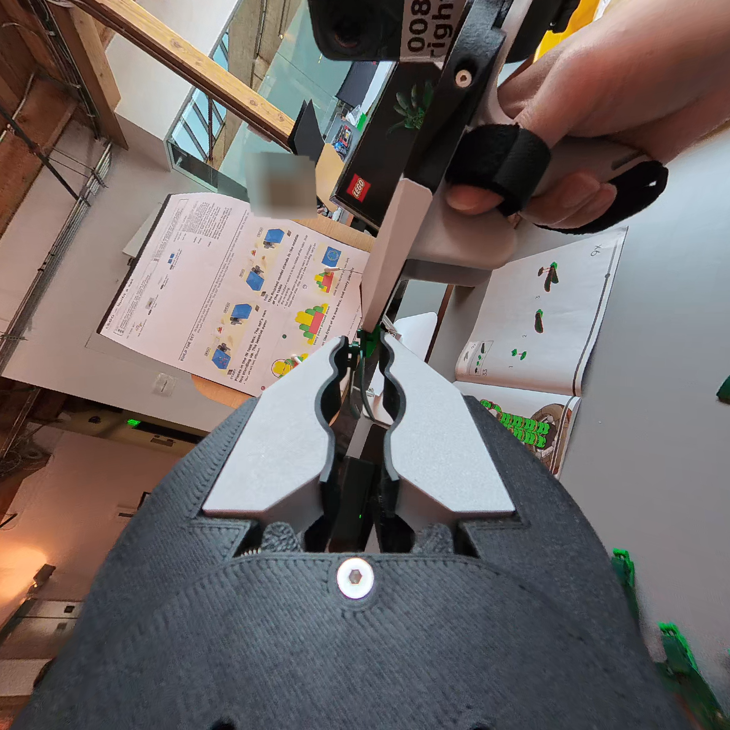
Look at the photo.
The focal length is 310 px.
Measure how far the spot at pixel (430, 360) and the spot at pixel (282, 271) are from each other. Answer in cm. ~28.7 centimetres.
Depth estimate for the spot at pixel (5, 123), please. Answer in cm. ~283.8 centimetres.
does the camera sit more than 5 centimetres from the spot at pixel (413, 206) Yes.
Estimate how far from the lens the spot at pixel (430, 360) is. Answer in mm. ~534 millimetres.
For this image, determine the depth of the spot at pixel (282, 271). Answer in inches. ~19.1 inches.
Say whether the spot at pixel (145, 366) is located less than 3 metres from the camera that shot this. No.
